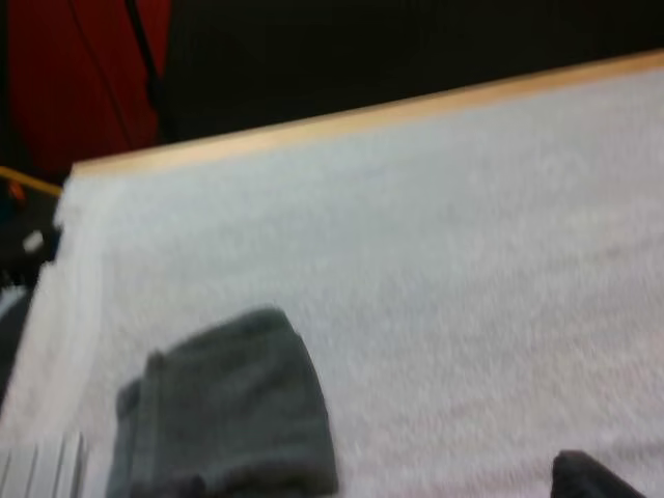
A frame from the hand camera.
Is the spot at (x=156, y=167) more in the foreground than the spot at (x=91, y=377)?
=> No
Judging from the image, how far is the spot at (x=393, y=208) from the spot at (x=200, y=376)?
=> approx 255 mm
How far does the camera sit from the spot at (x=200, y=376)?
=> Somewhere near 491 mm.
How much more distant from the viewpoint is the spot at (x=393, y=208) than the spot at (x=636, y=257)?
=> About 102 mm.
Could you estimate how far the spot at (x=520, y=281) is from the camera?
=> It's roughly 528 mm from the lens.
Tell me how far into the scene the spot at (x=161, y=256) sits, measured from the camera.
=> 632 mm, roughly.
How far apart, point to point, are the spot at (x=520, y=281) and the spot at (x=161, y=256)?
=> ~346 mm
